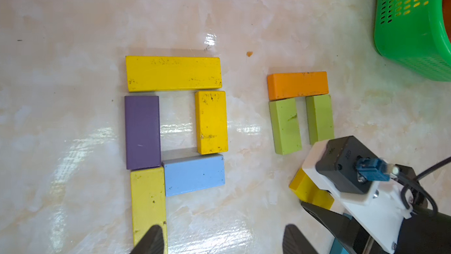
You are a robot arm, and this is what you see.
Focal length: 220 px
Along where the gripper points, the separation between its tips and the long yellow block @ (154, 73) is 5 in.
The purple block @ (141, 106) lies ahead of the gripper tips, along the gripper axis, by 4 in.
The approach-axis offset between the TCP and the light blue block @ (197, 172) is 4 in.
The jaws are nearer to one of the short yellow block @ (210, 101) and the orange block @ (303, 83), namely the short yellow block.
The lateral offset of the purple block @ (141, 106) from the gripper fingertips is 3 in to the left.
Relative to my fingers, the long yellow block @ (154, 73) is on my left.
With respect to the fingers, the light blue block @ (197, 172) is located on the left.
